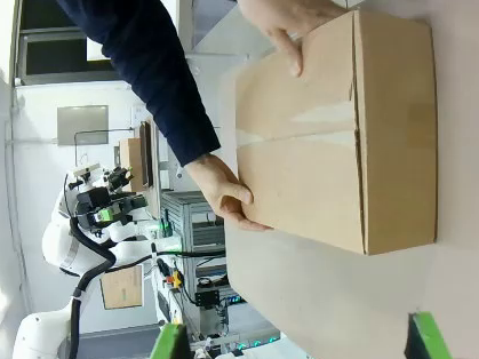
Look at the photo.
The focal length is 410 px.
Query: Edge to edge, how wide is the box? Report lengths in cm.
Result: 23.5cm
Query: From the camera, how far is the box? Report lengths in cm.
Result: 41.0cm
